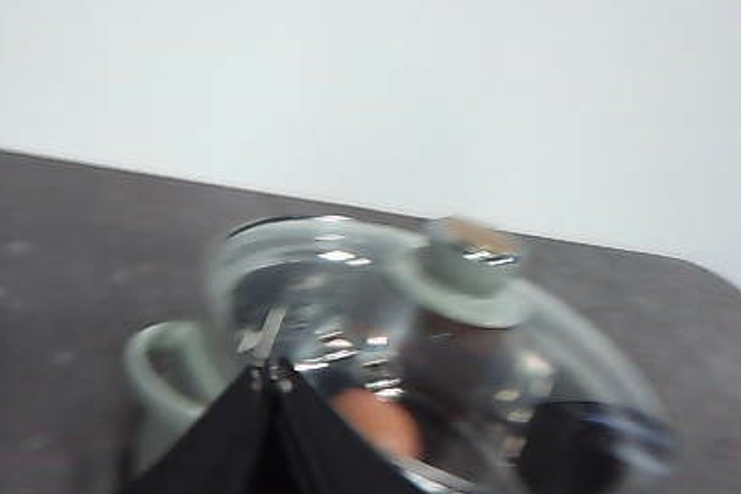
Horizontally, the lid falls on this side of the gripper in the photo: right
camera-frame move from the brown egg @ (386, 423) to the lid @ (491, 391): 6.8 cm to the right, 0.3 cm up and 6.0 cm forward
